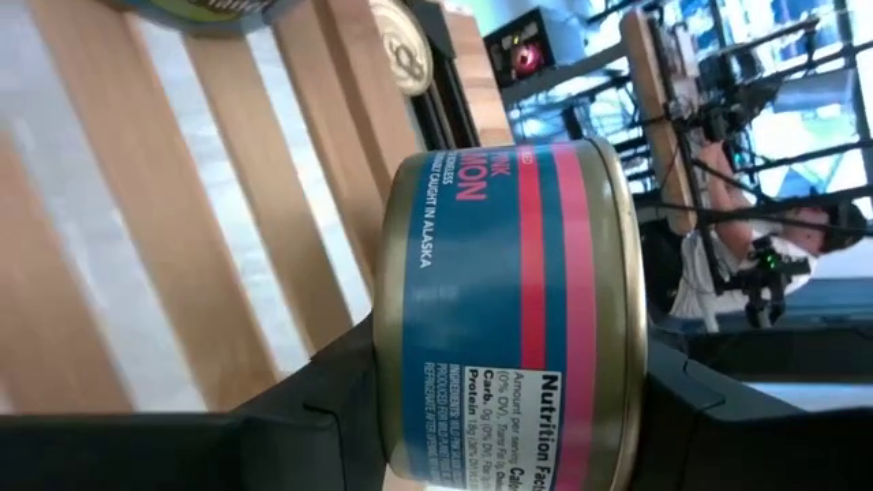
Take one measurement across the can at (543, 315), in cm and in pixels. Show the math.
Actual span ≈ 4.5 cm
Edge pixels: (373, 319), (643, 313)
Apparent span = √((643 − 373)² + (319 − 313)²) = 270 px
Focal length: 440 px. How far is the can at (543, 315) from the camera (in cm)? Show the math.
Depth = focal length × actual span / apparent span = 440 × 4.5 / 270 = 7.3 cm
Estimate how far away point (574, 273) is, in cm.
7.3
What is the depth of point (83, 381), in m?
0.079
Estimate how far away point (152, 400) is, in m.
0.087
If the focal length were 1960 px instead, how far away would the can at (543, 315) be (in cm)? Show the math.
Depth = focal length × actual span / apparent span = 1960 × 4.5 / 270 = 32.7 cm
